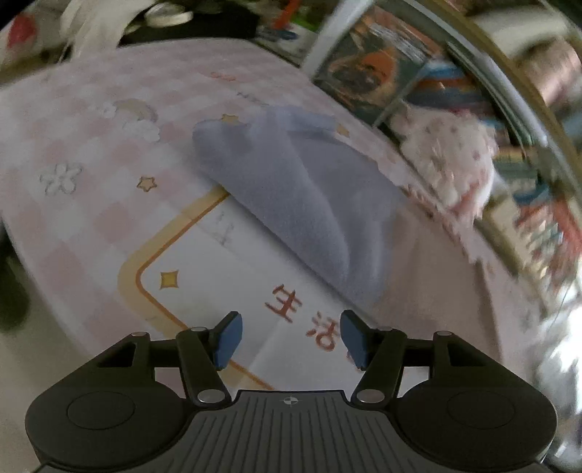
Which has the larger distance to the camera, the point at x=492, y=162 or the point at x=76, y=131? The point at x=492, y=162.
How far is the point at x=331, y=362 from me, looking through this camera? 162 mm.
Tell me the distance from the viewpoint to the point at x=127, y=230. 159 mm.
